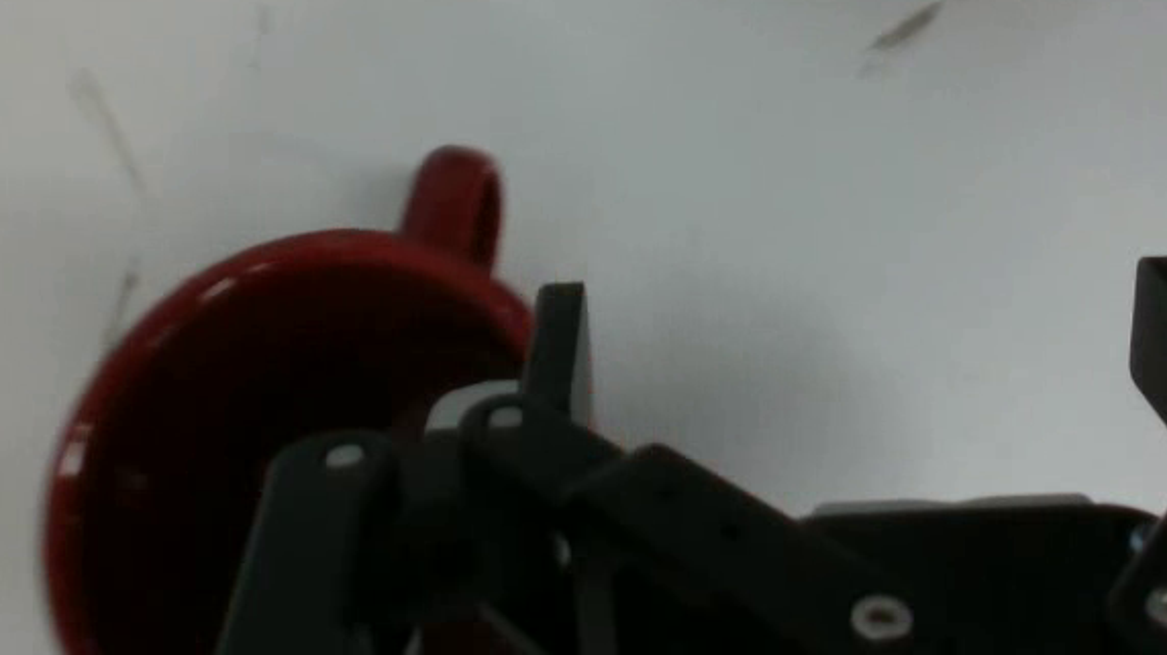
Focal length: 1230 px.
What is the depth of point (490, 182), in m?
0.284
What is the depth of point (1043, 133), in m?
0.331
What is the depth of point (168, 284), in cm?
32.2
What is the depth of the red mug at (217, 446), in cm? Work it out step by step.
Real size ≈ 12.5 cm
Endpoints: (49, 602), (501, 186)
Apparent size = sqrt((501 - 49)^2 + (602 - 186)^2) = 614 px
Distance = focal length * real size / apparent size = 1230 * 12.5 / 614 = 25.0 cm
